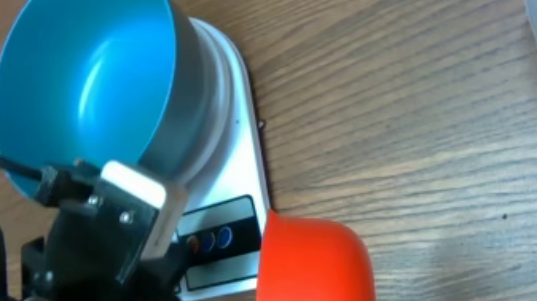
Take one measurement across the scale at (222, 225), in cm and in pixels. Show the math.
Real size ≈ 18.6 cm
Edges: (220, 294), (228, 38)
Size in pixels = √((228 − 220)² + (294 − 38)²) = 256 px
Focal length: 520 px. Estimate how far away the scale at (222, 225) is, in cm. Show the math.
Depth = focal length × real size ÷ size in pixels = 520 × 18.6 ÷ 256 = 37.8 cm
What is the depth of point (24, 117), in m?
0.384
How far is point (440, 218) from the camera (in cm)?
31.3
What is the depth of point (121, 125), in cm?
39.7
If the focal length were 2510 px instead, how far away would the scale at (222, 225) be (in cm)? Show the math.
Depth = focal length × real size ÷ size in pixels = 2510 × 18.6 ÷ 256 = 182.4 cm
